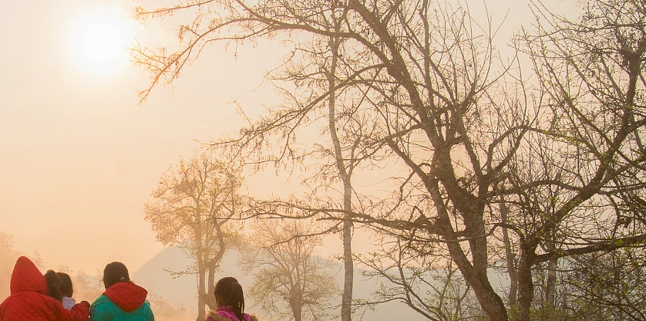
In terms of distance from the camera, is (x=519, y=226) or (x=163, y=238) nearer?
(x=519, y=226)

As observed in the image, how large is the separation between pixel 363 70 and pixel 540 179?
2.52 meters

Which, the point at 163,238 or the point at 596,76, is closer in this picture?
the point at 596,76

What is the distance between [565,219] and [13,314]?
235 inches

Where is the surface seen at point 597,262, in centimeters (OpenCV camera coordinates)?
(281, 106, 826)

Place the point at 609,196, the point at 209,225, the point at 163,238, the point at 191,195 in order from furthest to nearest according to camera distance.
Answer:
1. the point at 163,238
2. the point at 191,195
3. the point at 209,225
4. the point at 609,196

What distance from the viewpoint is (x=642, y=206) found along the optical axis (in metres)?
6.84

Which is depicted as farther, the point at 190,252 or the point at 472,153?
the point at 190,252

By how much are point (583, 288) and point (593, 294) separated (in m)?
0.21

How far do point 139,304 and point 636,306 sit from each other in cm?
462

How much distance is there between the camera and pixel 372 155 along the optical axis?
961cm

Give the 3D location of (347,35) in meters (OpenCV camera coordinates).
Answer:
(0.27, -1.61, 9.46)

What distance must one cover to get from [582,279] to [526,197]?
100cm

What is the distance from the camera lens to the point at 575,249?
8.35 m

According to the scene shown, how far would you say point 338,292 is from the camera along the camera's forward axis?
182 ft

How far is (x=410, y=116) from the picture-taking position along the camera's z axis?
31.4 feet

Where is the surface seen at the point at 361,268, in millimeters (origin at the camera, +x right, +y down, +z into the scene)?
(572, 1755, 12287)

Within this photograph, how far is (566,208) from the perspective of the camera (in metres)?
8.47

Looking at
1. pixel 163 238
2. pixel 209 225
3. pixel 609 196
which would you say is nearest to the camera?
pixel 609 196

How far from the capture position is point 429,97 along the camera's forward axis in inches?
370

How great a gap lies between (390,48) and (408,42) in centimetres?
27

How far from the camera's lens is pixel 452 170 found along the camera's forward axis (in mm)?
9465

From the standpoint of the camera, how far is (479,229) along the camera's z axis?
30.0ft
